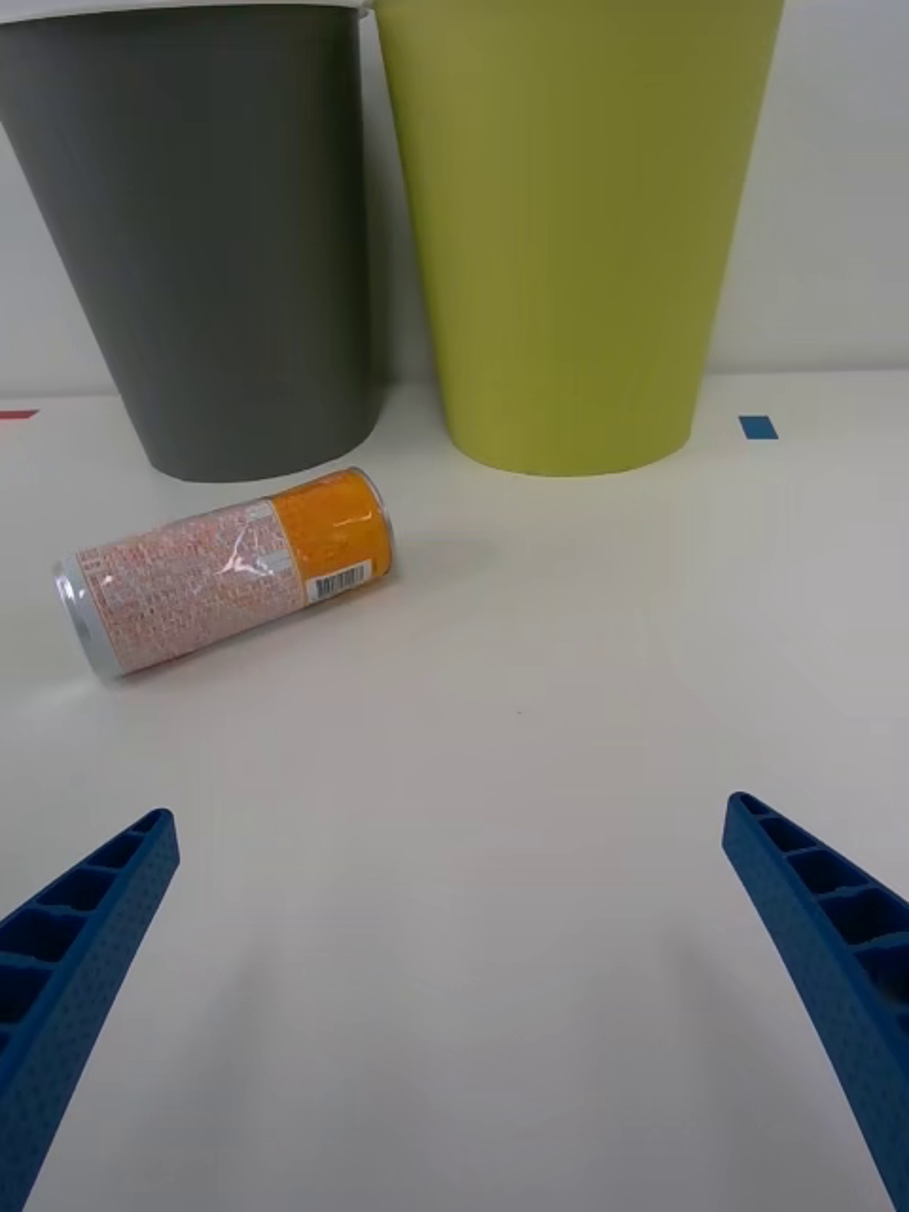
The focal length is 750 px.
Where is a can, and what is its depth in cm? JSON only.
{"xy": [184, 588], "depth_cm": 29.0}
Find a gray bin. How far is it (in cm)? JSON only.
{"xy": [213, 213], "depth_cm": 36.2}
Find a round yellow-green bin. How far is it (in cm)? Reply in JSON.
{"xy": [572, 213], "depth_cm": 34.3}
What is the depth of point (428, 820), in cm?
24.0
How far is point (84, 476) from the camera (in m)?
0.484
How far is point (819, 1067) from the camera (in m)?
0.173
